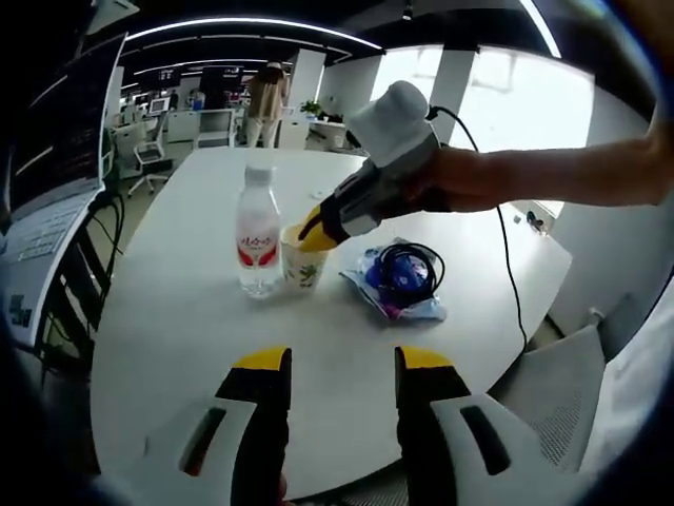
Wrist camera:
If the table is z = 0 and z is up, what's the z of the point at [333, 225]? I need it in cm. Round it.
13

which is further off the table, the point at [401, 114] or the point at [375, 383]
point at [401, 114]

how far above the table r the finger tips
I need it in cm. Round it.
13

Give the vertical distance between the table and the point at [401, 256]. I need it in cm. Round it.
4

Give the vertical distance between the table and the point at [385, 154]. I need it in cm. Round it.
21

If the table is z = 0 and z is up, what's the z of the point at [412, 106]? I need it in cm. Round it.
26

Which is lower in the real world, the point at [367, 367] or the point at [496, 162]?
point at [367, 367]

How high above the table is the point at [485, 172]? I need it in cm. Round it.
23

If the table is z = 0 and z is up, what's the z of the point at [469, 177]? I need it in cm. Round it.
22

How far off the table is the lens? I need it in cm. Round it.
24

